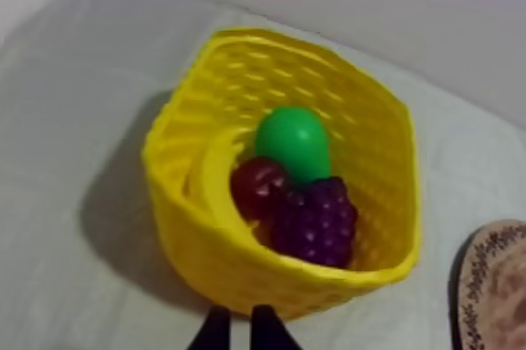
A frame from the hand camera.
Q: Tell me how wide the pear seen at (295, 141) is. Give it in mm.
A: That'd be about 66 mm.
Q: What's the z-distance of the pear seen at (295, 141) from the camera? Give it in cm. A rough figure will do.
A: Depth: 36 cm.
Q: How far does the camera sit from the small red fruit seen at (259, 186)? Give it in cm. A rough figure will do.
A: The small red fruit seen at (259, 186) sits about 34 cm away.
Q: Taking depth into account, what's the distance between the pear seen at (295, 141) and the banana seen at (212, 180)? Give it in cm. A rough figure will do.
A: About 8 cm, straight-line.
